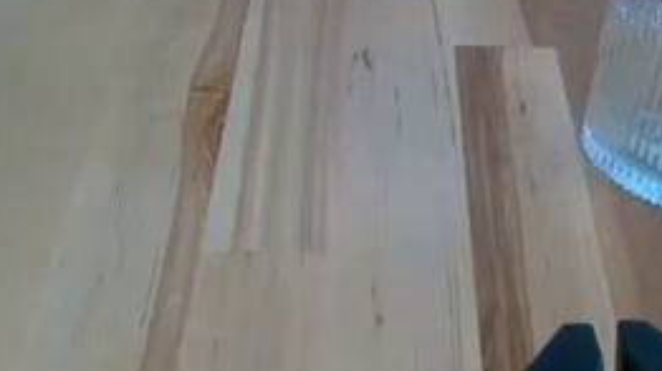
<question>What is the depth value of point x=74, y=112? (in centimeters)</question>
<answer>33.4 centimeters</answer>
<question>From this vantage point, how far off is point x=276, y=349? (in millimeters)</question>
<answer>252 millimeters</answer>
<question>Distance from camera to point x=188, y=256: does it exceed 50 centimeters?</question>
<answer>No</answer>
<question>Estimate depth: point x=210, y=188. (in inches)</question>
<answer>11.8 inches</answer>
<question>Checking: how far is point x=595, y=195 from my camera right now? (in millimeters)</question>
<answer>287 millimeters</answer>
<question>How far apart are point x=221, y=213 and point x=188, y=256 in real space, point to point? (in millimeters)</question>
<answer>20 millimeters</answer>
